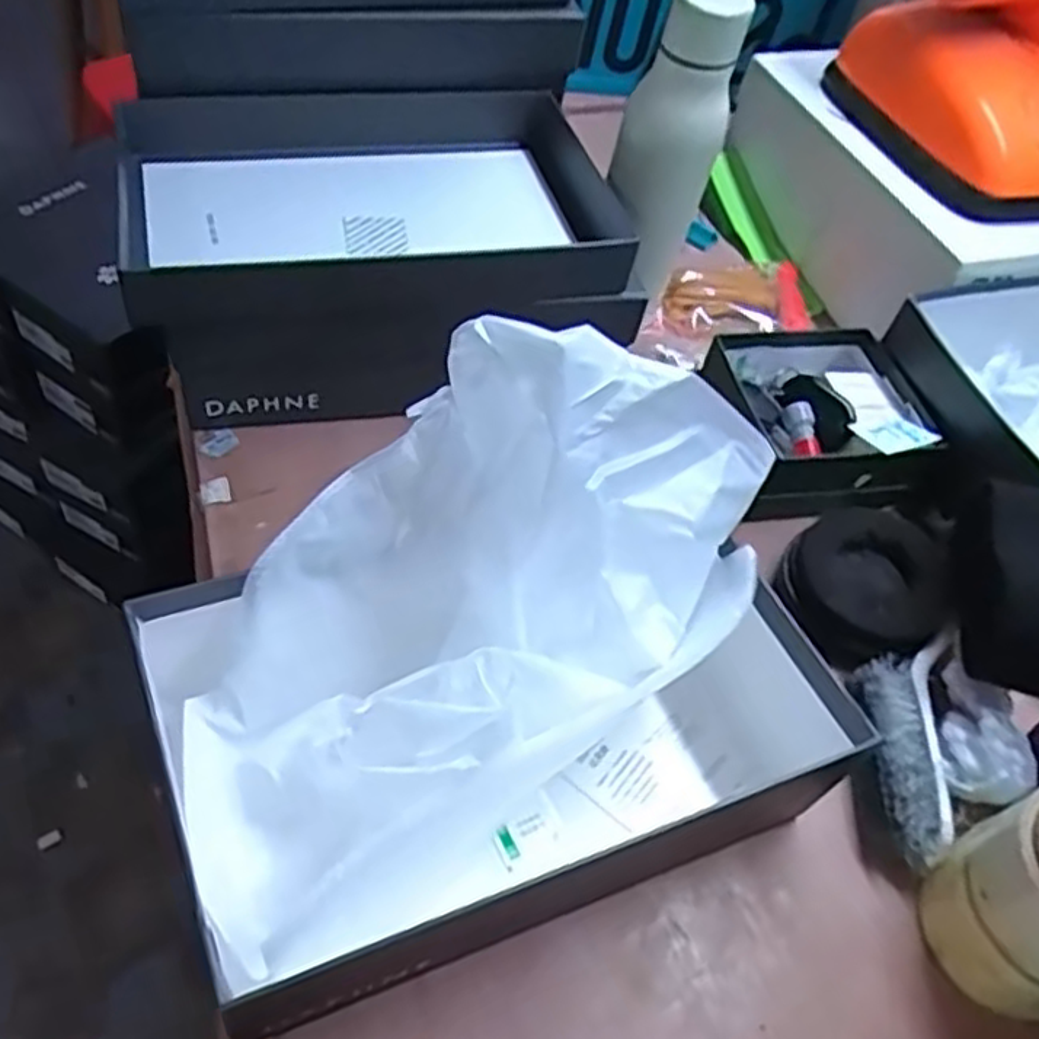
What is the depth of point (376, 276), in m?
0.562
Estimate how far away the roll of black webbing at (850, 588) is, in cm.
54.0
